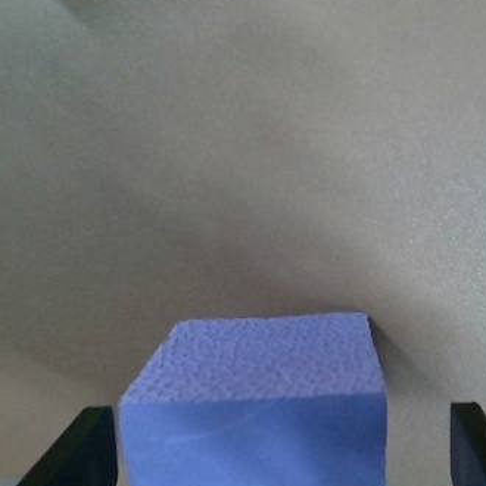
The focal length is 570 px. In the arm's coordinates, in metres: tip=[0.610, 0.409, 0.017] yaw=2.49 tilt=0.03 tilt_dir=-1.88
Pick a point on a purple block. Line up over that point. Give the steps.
Purple block: pixel (254, 418)
Where the gripper would land: (284, 411)
Offset right in the picture ~ -0.004 m
Offset up in the picture ~ 0.017 m
Picture right, in the arm's axes = (cos(yaw), sin(yaw)) = (cos(2.49), sin(2.49)) = (-0.795, 0.606)
Picture up, in the arm's axes = (-sin(yaw), cos(yaw)) = (-0.606, -0.795)
Move = offset right * picture right + offset up * picture up = -0.004 * (-0.795, 0.606) + 0.017 * (-0.606, -0.795) = (-0.007, -0.016) m
Target = tip + move = (0.610, 0.409) + (-0.007, -0.016) = (0.603, 0.393) m
Distance to move = sqrt((-0.007)**2 + (-0.016)**2) = 0.017 m
Lined up before moving (within 0.02 m)? 0.017 < 0.02, so yes
